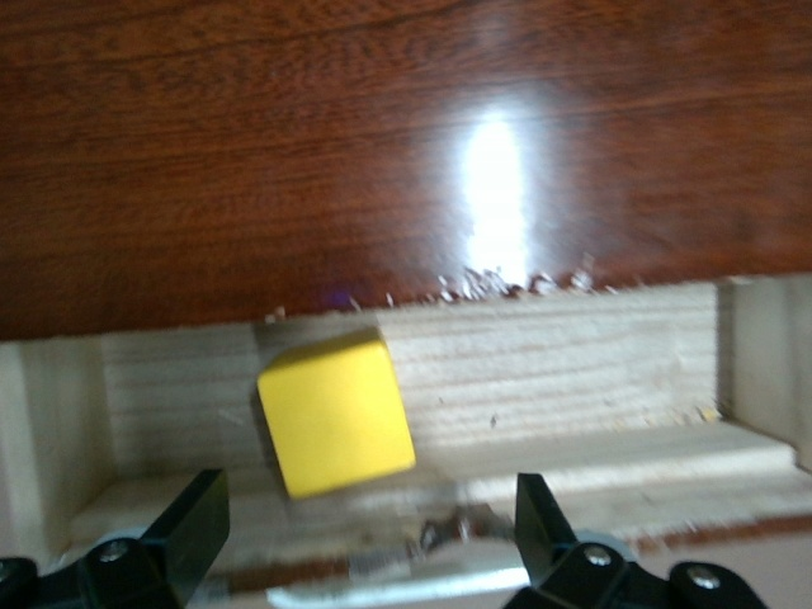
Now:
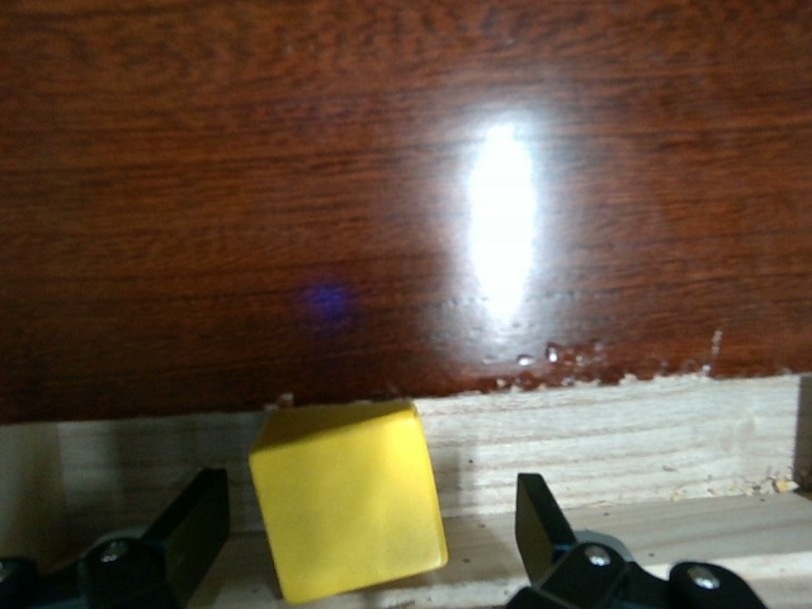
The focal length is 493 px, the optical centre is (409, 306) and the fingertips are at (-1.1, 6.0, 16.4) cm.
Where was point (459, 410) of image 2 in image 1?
[429, 356]
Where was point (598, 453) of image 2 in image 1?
[548, 391]
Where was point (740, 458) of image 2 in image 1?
[670, 393]
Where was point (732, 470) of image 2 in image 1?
[664, 402]
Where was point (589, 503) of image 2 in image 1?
[543, 434]
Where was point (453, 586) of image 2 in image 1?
[424, 489]
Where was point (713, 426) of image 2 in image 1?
[645, 366]
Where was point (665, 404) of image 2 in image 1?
[603, 348]
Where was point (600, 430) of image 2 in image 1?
[549, 372]
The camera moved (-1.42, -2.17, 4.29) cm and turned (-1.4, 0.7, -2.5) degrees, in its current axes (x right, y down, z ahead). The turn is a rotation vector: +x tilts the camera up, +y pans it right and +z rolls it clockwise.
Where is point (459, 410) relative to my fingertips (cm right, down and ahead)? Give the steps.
Match in image 1: (429, 356)
Lens distortion: small
Corrected for the turn = (429, 356) rotated by (1.4, -0.7, 2.5) degrees = (421, 345)
Shift in y = 345 - 410 = -65 px
Pixels from centre = 345 - 306 = 39 px
Depth = (focal length * move down - pixels from centre * move ahead) / shift = (493 * (-2.17) - 39 * 4.29) / (-65) = (-1069.81 - 167.31) / (-65) = -1237.12 / (-65) = 19.0 cm
Right of the camera = (x - centre x) * depth / focal length = (459 - 409) * 19.0 / 493 = 1.9 cm
Down from the camera = (y - centre y) * depth / focal length = (410 - 306) * 19.0 / 493 = 4.0 cm
From the fingertips = (right, down, depth) - fingertips = (1.9, 4.0, 19.0) - (-1.1, 6.0, 16.4) = (3.0, -2.0, 2.6) cm
Is that point where the fingertips would close? no
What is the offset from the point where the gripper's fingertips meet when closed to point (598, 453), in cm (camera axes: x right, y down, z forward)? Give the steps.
Match in image 1: (548, 391)
Lens distortion: small
Corrected for the turn = (548, 391) rotated by (1.4, -0.7, 2.5) degrees = (537, 384)
Shift in y = 384 - 453 = -69 px
Pixels from centre = 384 - 306 = 78 px
Depth = (focal length * move down - pixels from centre * move ahead) / shift = (493 * (-2.17) - 78 * 4.29) / (-69) = (-1069.81 - 334.62) / (-69) = -1404.43 / (-69) = 20.4 cm
Right of the camera = (x - centre x) * depth / focal length = (598 - 409) * 20.4 / 493 = 7.8 cm
Down from the camera = (y - centre y) * depth / focal length = (453 - 306) * 20.4 / 493 = 6.1 cm
From the fingertips = (right, down, depth) - fingertips = (7.8, 6.1, 20.4) - (-1.1, 6.0, 16.4) = (8.9, 0.1, 4.0) cm
Is that point where the fingertips would close? no
